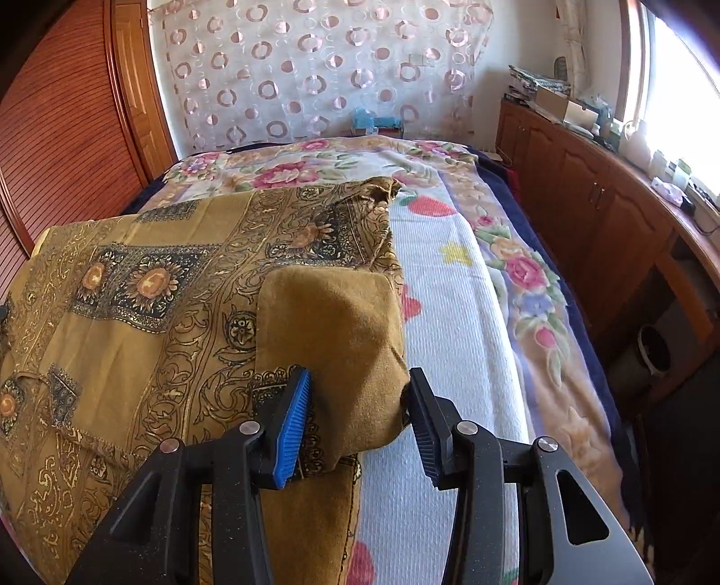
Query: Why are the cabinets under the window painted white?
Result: They aren't; they're reddish-brown wood.
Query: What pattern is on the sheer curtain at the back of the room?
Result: Rows of circles or rings
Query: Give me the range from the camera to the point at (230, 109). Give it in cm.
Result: 143.6 cm, roughly.
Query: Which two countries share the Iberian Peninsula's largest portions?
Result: Spain and Portugal cover most of the Iberian Peninsula.
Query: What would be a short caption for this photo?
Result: Robot grippers folding cloth on a bed
